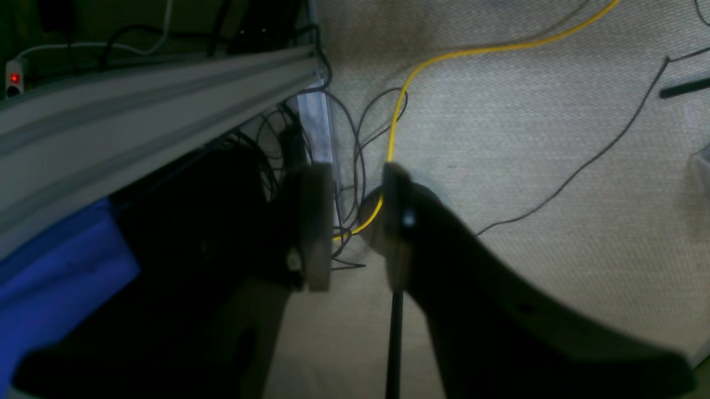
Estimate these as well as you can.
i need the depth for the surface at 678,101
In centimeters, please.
53.1 cm
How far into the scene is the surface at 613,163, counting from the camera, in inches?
23.7 in
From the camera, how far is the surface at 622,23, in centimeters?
48.9 cm
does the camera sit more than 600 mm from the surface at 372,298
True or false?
True
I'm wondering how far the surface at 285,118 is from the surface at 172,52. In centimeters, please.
30.0 cm
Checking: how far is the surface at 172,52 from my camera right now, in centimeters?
67.4 cm
